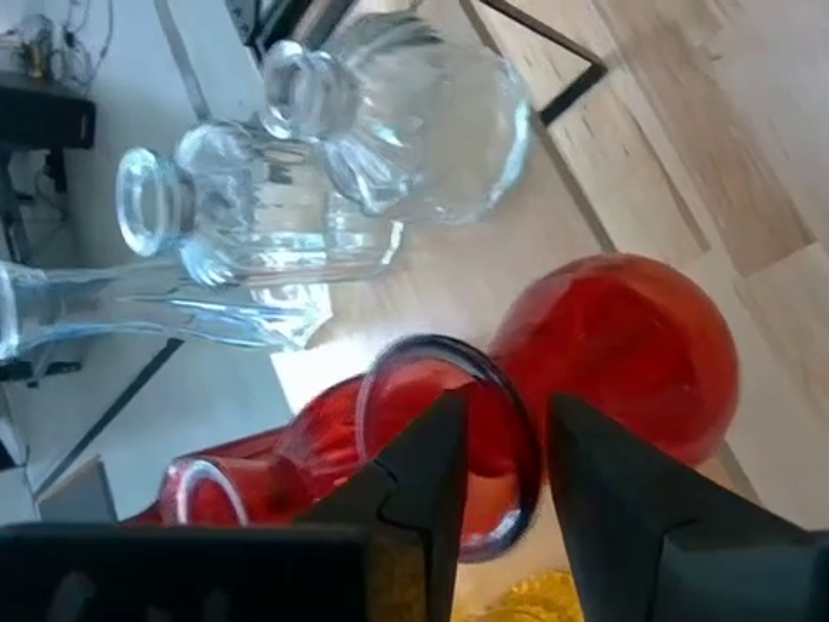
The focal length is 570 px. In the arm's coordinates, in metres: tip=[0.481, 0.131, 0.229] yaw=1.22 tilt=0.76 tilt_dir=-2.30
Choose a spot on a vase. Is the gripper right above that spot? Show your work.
Vase: at (39, 306)
Spot straight below the gripper: (791, 323)
Gap right in the picture ≈ -0.183 m
Gap up in the picture ≈ 0.015 m
Picture right, in the arm's axes = (cos(yaw), sin(yaw)) = (cos(1.22), sin(1.22)) = (0.344, 0.939)
Picture up, in the arm's axes = (-sin(yaw), cos(yaw)) = (-0.939, 0.344)
Move = gap right × picture right + gap up × picture up = -0.183 × (0.344, 0.939) + 0.015 × (-0.939, 0.344) = (-0.077, -0.167) m
Target = tip + move = (0.481, 0.131) + (-0.077, -0.167) = (0.404, -0.036) m
Length of the move = √((-0.077)² + (-0.167)²) = 0.184 m
Lined up (within 0.02 m)? 0.184 ≥ 0.02, so no
